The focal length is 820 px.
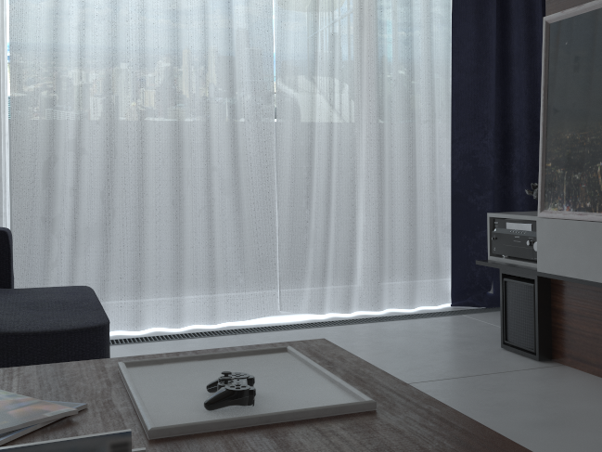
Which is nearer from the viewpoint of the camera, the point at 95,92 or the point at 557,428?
the point at 557,428

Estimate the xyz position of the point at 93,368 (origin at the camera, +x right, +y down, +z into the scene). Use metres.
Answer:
(-0.35, 0.24, 1.44)

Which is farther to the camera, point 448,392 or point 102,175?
point 102,175

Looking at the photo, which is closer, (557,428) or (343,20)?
(557,428)

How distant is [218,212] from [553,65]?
5.39 feet

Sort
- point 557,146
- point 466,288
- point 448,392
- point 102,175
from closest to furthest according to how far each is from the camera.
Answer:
point 448,392 → point 557,146 → point 102,175 → point 466,288

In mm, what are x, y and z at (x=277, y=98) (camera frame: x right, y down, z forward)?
(-105, -581, 3731)

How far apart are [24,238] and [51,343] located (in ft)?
4.81

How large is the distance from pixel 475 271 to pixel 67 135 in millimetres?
2032

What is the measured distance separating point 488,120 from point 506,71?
0.96 ft

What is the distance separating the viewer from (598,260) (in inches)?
98.3

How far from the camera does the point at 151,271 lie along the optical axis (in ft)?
11.9

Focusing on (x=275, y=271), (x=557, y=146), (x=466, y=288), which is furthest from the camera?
(x=466, y=288)

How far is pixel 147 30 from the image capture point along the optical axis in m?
3.55

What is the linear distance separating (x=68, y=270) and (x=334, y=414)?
260 centimetres

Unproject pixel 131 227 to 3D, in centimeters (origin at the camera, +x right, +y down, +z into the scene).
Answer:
(-72, 0, 358)

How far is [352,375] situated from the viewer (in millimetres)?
1323

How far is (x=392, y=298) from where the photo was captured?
3995 millimetres

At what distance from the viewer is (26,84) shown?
3.43m

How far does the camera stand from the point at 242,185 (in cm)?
370

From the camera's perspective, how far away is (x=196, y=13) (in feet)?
11.9

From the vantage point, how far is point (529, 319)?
2895 millimetres

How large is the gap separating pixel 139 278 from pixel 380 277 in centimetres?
112
